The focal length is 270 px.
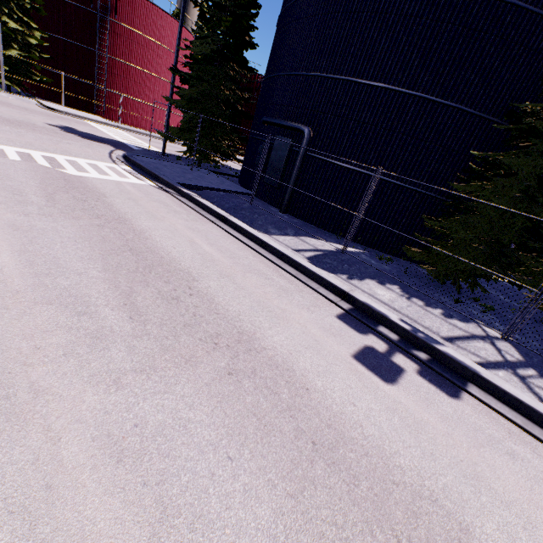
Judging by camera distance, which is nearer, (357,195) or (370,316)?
(370,316)

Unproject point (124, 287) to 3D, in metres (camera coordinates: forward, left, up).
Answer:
(4.52, 2.45, -0.26)

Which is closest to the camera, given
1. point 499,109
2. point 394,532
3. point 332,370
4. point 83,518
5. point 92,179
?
point 83,518

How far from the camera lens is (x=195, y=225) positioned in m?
8.36

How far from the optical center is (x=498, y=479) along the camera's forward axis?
3.37 meters

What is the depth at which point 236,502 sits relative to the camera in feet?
7.64

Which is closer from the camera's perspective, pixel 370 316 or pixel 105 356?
pixel 105 356

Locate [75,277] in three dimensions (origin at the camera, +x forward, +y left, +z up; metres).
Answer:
(4.35, 3.15, -0.10)

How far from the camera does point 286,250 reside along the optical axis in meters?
7.90

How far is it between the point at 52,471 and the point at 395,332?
5.81m

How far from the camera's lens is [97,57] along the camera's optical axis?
27922 mm

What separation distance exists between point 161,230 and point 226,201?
5.59 meters

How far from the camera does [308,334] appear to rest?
4926 millimetres

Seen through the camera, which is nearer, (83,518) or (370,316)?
(83,518)

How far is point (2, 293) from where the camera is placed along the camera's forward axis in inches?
142

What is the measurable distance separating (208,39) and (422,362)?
20.1 metres

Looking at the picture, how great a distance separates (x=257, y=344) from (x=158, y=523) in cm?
240

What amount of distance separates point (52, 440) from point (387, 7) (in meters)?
14.9

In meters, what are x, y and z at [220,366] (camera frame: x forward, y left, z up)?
(3.63, 0.69, -1.27)

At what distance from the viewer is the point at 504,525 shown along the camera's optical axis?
2867 millimetres

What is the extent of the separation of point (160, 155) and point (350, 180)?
41.5 feet

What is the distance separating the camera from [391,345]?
5480mm

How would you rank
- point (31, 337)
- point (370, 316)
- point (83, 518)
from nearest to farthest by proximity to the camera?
point (83, 518)
point (31, 337)
point (370, 316)
